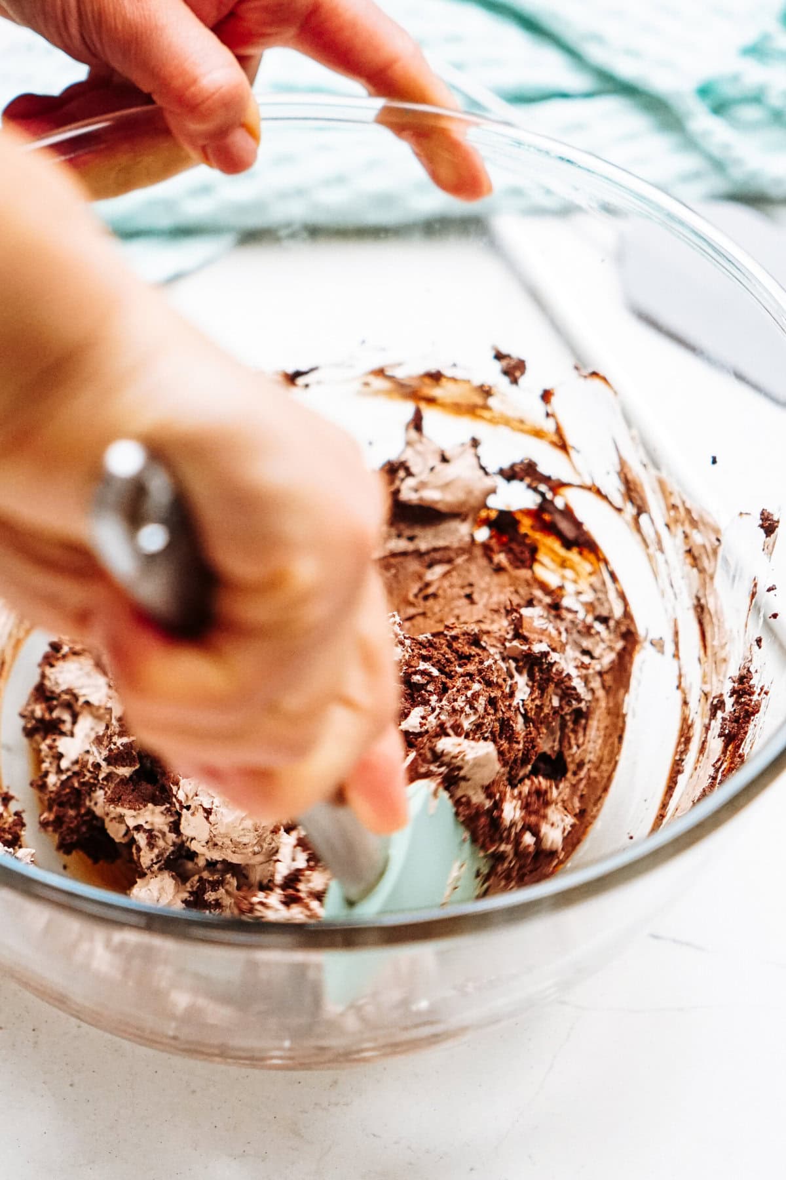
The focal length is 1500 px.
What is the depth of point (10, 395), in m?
0.544
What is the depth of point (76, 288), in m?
0.536
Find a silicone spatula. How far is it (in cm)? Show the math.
Pixel: (184, 609)
Endpoints: (103, 474), (431, 903)
Size in pixels = √((431 − 103)² + (903 − 474)²) = 540 px
Actual size ≈ 20.0 cm
Distance from the camera = focal length × actual size / size in pixels = 1500 × 20.0 / 540 = 55.6 cm
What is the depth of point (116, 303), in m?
0.542
